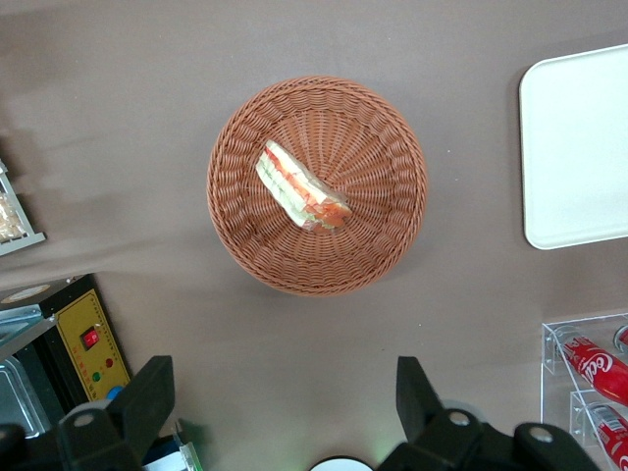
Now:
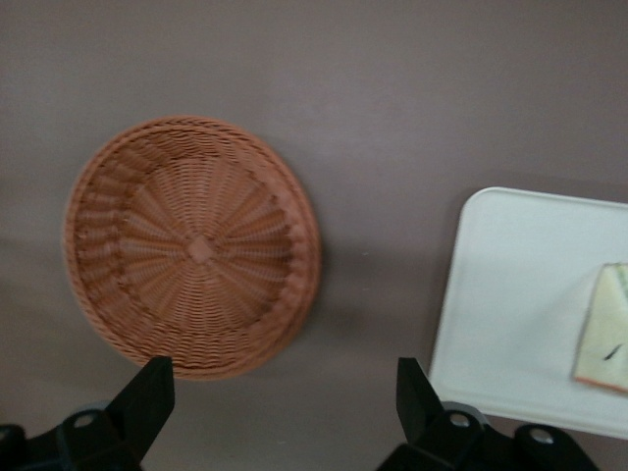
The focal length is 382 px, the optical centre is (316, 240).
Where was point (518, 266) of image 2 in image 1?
[574, 120]
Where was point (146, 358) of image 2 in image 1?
[306, 288]
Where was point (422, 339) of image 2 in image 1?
[511, 204]
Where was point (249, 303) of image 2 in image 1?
[369, 221]
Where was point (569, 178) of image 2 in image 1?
[602, 31]
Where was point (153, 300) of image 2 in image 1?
[289, 246]
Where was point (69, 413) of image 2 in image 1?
[242, 361]
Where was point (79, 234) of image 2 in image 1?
[222, 208]
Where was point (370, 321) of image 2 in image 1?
[466, 204]
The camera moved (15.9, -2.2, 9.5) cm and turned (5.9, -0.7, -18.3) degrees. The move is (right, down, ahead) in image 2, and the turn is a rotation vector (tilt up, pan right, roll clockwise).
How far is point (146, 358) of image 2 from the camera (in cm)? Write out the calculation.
Same point in image 1: (306, 288)
Lens distortion: small
Corrected for the turn = (306, 288) rotated by (-5.9, 0.7, 18.3) degrees = (289, 323)
Disparity in x = 289 - 146 = 143 px
Pixels from centre = 289 - 316 = -27 px
Depth = (focal length · move right - pixels from centre · move ahead) / disparity = (382 · 15.9 - (-27) · 9.5) / 143 = (6073.8 - (-256.5)) / 143 = 6330.3 / 143 = 44.3 cm
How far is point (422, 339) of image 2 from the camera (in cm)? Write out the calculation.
Same point in image 1: (511, 204)
Lens distortion: small
Corrected for the turn = (511, 204) rotated by (-5.9, 0.7, 18.3) degrees = (513, 307)
Disparity in x = 513 - 422 = 91 px
Pixels from centre = 513 - 316 = 197 px
Depth = (focal length · move right - pixels from centre · move ahead) / disparity = (382 · 15.9 - 197 · 9.5) / 91 = (6073.8 - 1871.5) / 91 = 4202.3 / 91 = 46.2 cm
